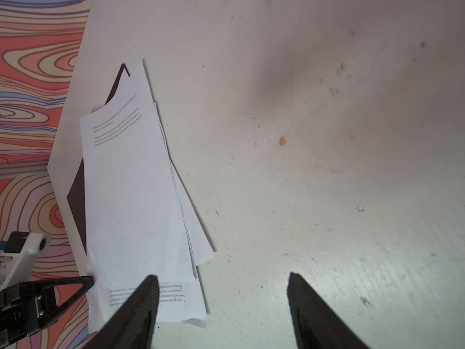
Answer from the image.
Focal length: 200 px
What's the along-axis gap between the gripper tips and the files @ (x=132, y=197) (centimetres)?
=> 23.6
Lateral offset direction of the files @ (x=132, y=197) relative to the TCP: left or right?
=> left
